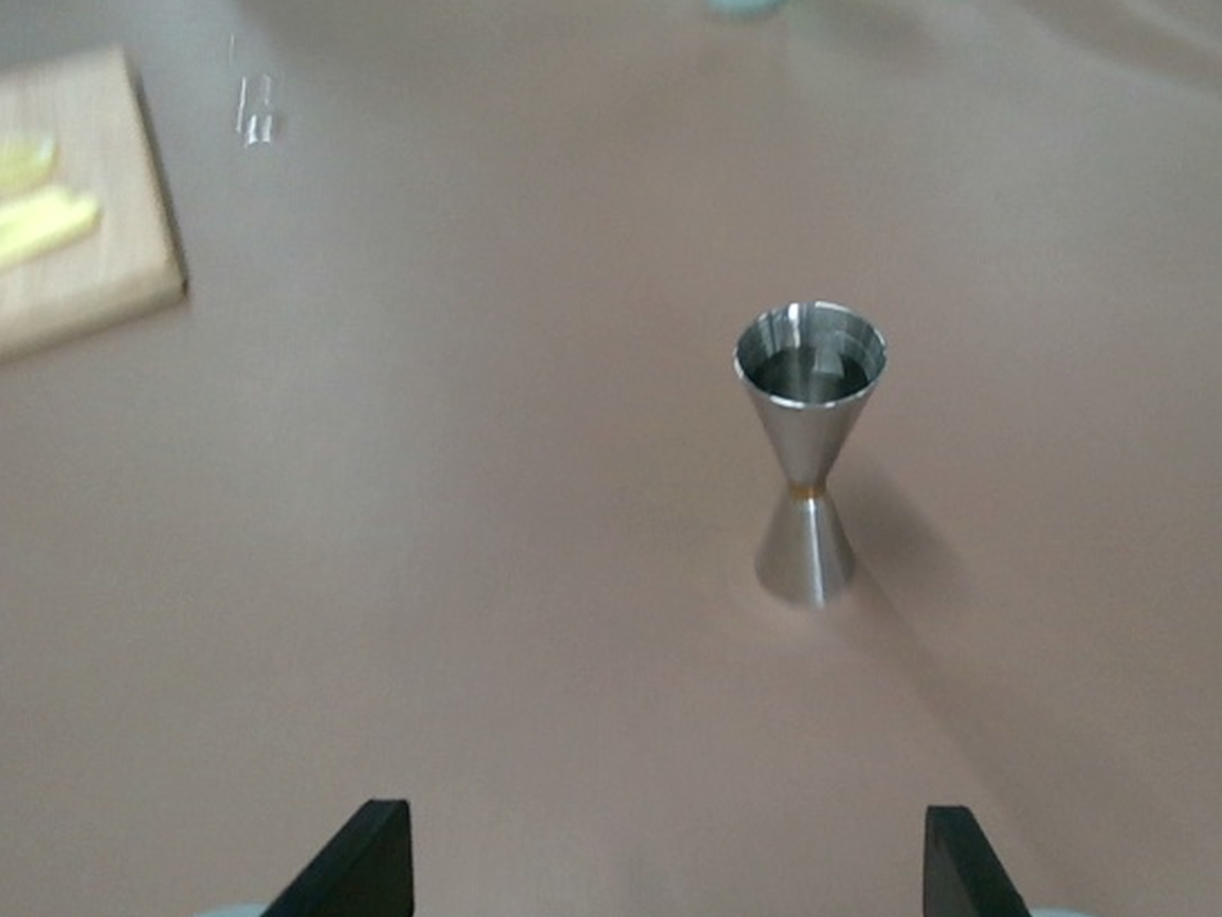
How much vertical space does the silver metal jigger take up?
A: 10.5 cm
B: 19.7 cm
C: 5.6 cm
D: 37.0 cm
A: 10.5 cm
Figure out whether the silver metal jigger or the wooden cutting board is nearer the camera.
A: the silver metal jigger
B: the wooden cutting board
A: the silver metal jigger
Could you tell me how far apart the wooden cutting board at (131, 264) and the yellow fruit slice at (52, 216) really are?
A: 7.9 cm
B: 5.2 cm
A: 7.9 cm
